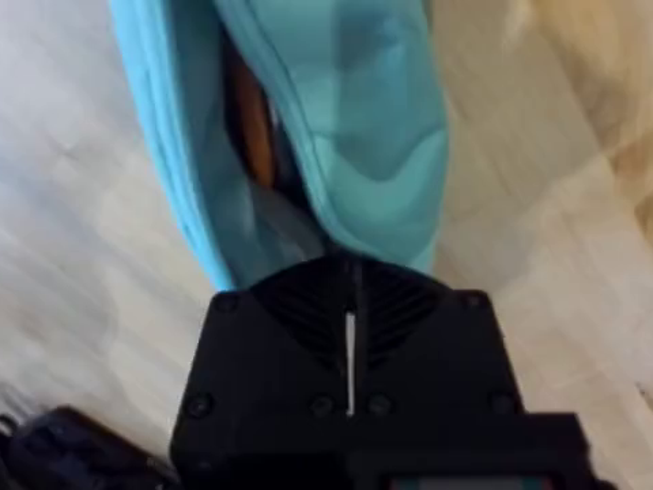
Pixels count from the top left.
extra camera distance the spot at column 146, row 449 compared to the spot at column 97, row 49: 175 mm.
measured depth of the spot at column 31, row 370: 350 mm.
camera range to the spot at column 124, row 229: 276 mm.
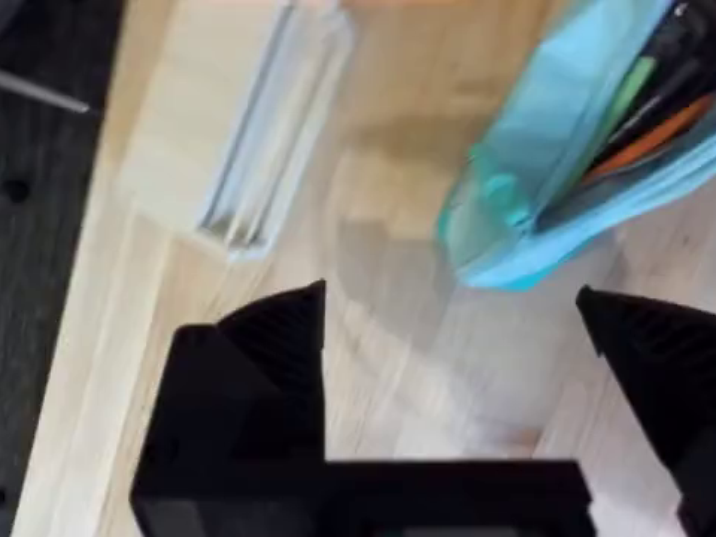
extra camera distance the spot at column 64, row 66 compared to the bag @ column 555, row 194: 1088 mm.
measured depth of the green pen @ column 630, row 91: 313 mm.
camera range to the spot at column 27, row 121: 1440 mm.
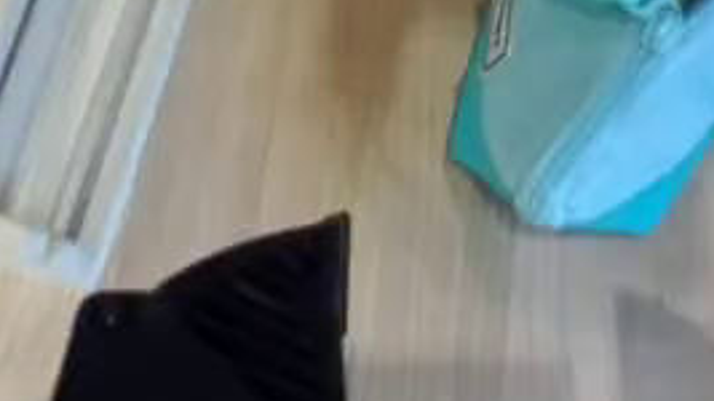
measured depth of the spot at column 696, row 279: 338 mm.
camera range to the spot at column 437, row 17: 367 mm.
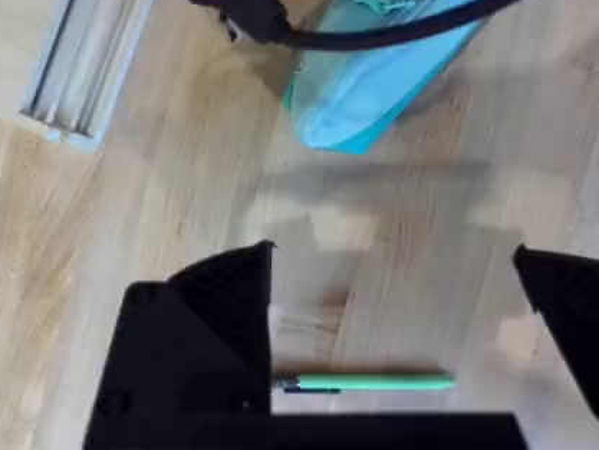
measured depth of the pen @ column 371, row 381: 402 mm.
camera range to the spot at column 227, row 242: 423 mm.
